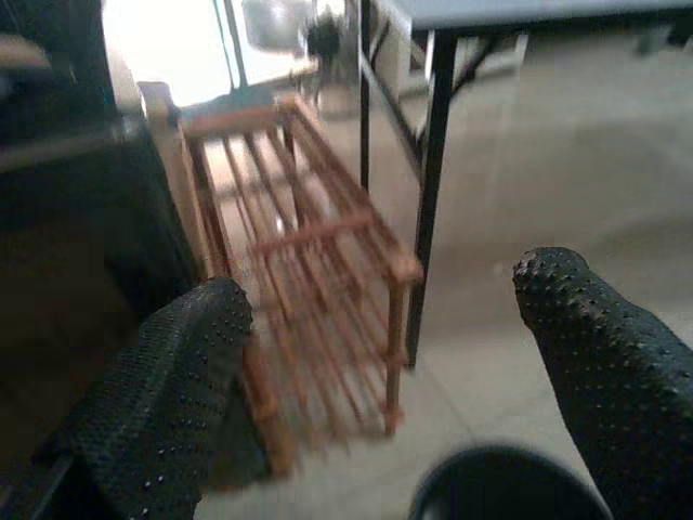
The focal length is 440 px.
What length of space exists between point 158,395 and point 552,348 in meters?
0.07

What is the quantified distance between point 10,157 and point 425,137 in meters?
0.48

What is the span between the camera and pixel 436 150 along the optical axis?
620 mm

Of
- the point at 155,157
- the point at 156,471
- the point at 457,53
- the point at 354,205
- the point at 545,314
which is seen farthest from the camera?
the point at 354,205

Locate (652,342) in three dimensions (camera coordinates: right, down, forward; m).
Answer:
(0.045, 0.012, 0.066)

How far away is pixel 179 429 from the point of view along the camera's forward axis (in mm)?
68

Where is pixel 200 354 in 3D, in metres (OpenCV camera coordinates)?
(-0.026, 0.016, 0.076)

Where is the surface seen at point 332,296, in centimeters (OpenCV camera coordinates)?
(-2.2, 4.5, 55.4)

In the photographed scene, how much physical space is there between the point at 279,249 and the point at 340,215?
141 mm

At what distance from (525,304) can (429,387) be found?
89.7 cm

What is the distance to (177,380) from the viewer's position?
0.07 metres

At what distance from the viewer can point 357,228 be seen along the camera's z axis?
62.1 centimetres

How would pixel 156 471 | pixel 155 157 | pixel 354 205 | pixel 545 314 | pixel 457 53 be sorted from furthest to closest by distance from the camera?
pixel 354 205, pixel 457 53, pixel 155 157, pixel 545 314, pixel 156 471

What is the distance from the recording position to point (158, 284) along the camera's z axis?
438mm

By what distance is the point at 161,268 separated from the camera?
0.43 metres

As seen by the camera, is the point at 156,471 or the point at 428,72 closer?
the point at 156,471

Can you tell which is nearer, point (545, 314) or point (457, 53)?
point (545, 314)

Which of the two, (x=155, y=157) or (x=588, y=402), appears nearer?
(x=588, y=402)

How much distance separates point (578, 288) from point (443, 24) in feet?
1.54

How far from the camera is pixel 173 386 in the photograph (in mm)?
66

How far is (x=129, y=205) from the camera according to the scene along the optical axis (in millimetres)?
373

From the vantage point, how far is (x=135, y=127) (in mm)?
349

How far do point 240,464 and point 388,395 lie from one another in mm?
281
